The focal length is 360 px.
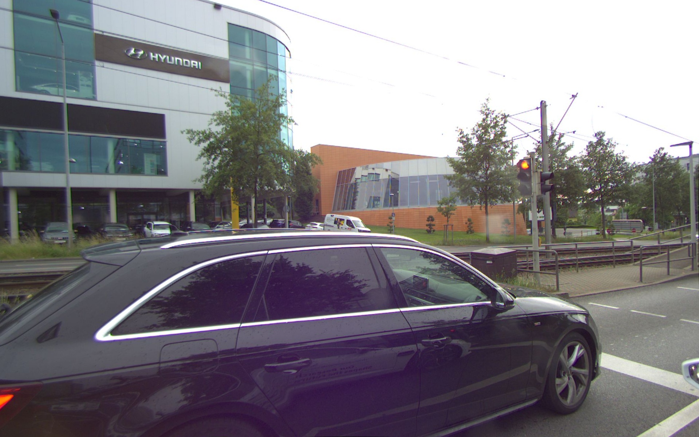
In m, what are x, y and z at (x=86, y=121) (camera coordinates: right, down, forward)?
(-20.73, -7.45, 28.00)

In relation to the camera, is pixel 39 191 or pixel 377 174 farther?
pixel 377 174

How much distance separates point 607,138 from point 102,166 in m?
58.4

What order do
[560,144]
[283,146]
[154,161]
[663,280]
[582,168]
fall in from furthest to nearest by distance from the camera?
[582,168] > [560,144] > [154,161] > [283,146] > [663,280]

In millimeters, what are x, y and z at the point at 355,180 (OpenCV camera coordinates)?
(528, -6714, 61123)

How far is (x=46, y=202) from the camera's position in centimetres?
3406

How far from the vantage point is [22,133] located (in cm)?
2615

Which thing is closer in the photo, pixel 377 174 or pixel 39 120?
pixel 39 120

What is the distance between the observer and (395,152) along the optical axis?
243 feet

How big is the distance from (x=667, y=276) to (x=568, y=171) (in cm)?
3525

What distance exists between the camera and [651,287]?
8518 mm

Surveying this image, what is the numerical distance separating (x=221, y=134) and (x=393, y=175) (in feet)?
120

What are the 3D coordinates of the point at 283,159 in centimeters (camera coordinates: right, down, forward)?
(-474, -407, 2457)

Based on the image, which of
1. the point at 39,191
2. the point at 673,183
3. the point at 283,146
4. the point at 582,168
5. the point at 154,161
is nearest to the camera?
the point at 283,146

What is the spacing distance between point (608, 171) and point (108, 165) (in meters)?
55.2

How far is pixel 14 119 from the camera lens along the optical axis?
25.7 metres

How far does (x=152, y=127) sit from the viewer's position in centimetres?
3046

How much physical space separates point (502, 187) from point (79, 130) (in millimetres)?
36995

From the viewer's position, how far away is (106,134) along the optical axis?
1133 inches

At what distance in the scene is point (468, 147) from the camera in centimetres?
3934

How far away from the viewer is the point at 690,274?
1087 cm

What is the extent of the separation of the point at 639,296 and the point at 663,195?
222 feet

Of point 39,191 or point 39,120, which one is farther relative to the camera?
point 39,191
